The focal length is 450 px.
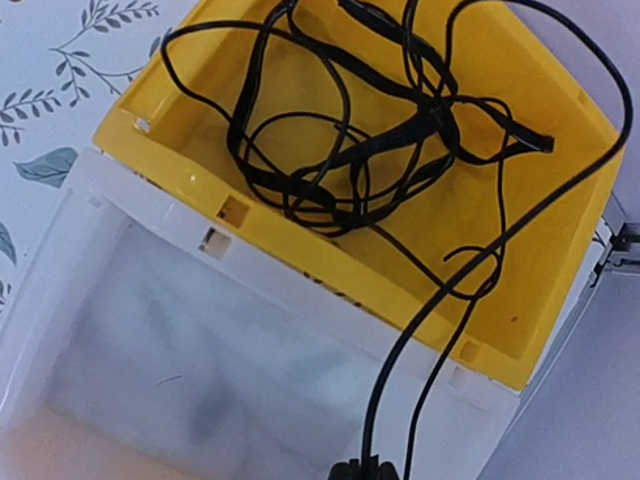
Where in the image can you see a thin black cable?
(381, 146)

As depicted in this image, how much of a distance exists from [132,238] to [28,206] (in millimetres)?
51

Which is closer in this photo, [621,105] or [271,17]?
[271,17]

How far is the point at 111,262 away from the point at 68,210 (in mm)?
43

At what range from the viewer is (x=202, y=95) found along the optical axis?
0.162 m

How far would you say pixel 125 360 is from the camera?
17.7 centimetres

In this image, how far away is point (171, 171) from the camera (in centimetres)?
11.4

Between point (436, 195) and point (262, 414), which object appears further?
point (436, 195)

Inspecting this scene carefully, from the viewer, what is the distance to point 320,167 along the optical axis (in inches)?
7.40

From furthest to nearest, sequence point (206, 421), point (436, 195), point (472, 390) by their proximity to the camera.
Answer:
1. point (436, 195)
2. point (206, 421)
3. point (472, 390)

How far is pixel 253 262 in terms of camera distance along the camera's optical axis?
0.386 feet

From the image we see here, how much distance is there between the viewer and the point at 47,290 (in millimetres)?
130

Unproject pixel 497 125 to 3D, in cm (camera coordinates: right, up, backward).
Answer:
(8.0, 5.2, -18.7)

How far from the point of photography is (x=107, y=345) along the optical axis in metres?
0.174

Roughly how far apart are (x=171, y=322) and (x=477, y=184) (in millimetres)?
162

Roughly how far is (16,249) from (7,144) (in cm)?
4.6

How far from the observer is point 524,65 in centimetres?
15.0

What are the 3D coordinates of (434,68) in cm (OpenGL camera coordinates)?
(4.6, 7.1, -17.0)

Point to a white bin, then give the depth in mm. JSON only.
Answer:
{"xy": [133, 333], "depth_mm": 178}
